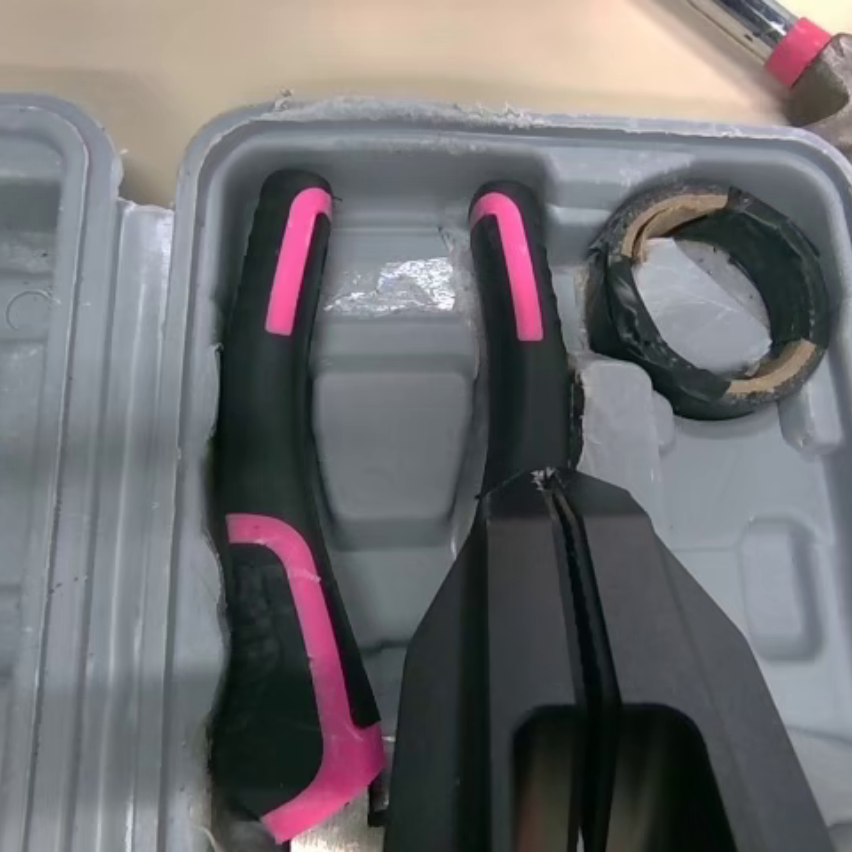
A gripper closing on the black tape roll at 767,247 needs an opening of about 45 millimetres.
